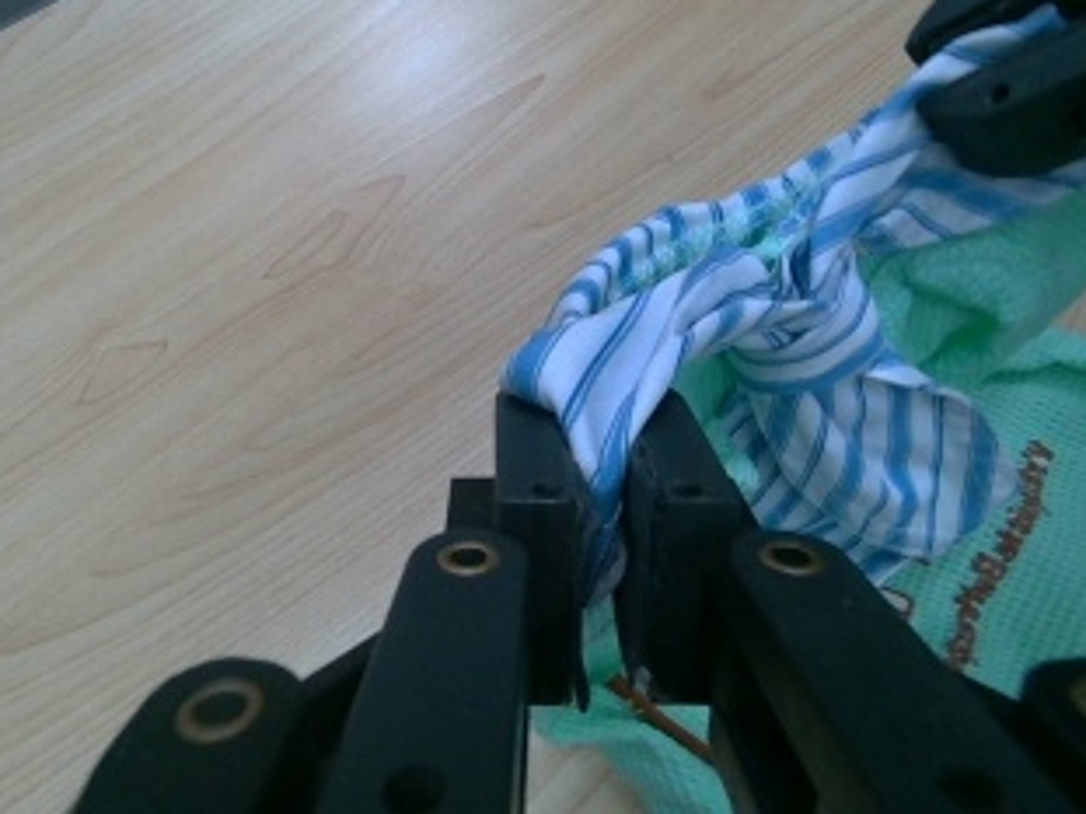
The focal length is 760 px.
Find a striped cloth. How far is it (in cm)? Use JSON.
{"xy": [728, 281], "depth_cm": 9.2}
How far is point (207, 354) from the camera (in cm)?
24.0
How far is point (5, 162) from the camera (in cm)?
28.3
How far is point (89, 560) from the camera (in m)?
0.211
